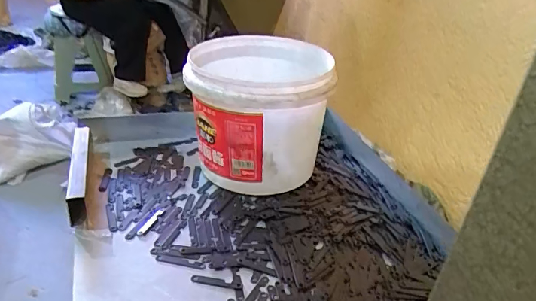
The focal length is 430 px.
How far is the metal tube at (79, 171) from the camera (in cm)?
51.9
